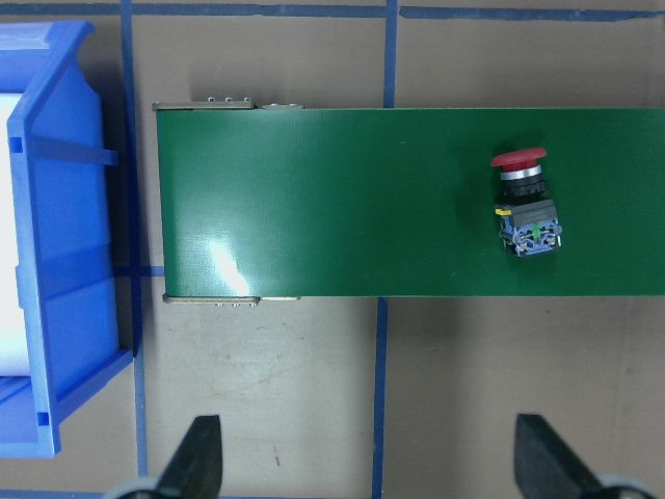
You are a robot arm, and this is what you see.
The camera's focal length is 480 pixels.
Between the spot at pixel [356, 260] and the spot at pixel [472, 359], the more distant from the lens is the spot at pixel [472, 359].
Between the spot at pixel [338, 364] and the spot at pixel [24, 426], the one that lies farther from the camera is the spot at pixel [338, 364].
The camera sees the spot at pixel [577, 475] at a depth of 4.4 inches.
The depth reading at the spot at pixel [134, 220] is 18.1 inches.
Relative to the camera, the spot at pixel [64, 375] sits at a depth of 14.7 inches.
